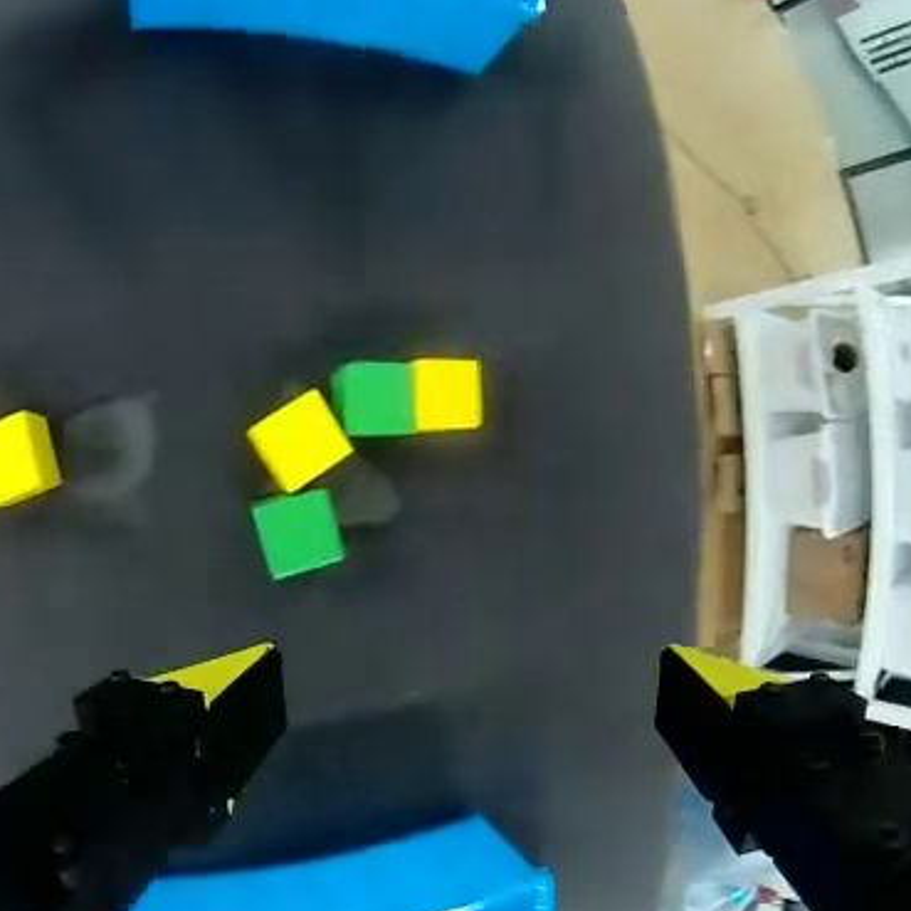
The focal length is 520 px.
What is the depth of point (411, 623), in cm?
24.0
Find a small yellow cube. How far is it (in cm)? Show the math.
Pixel: (450, 401)
Edges: (448, 359), (448, 428)
Size in pixels = 428 - 359 = 69 px
True size ≈ 3.0 cm
Distance = focal length * true size / size in pixels = 520 * 3.0 / 69 = 22.6 cm
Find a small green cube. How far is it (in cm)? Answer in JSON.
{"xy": [302, 539], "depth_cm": 19.1}
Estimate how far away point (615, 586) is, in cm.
30.0
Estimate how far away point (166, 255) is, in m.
0.185
